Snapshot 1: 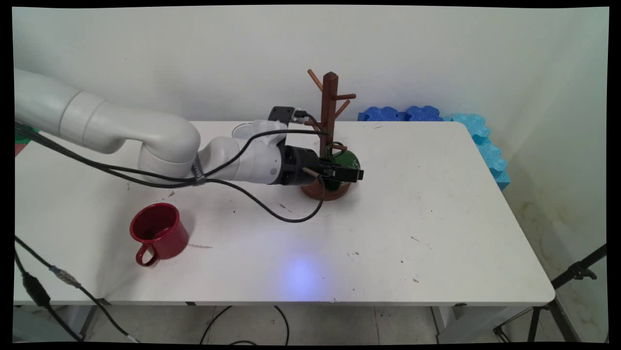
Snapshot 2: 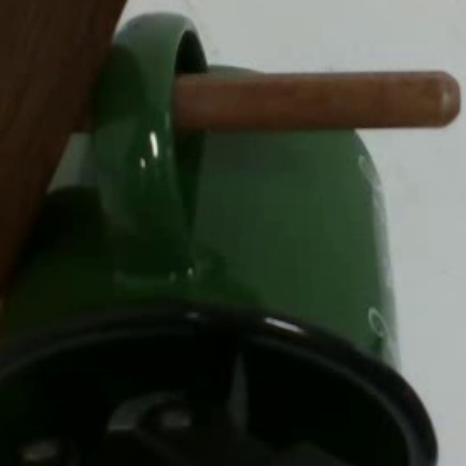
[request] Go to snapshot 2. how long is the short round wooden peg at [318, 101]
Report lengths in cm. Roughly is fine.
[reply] Estimated 4 centimeters.
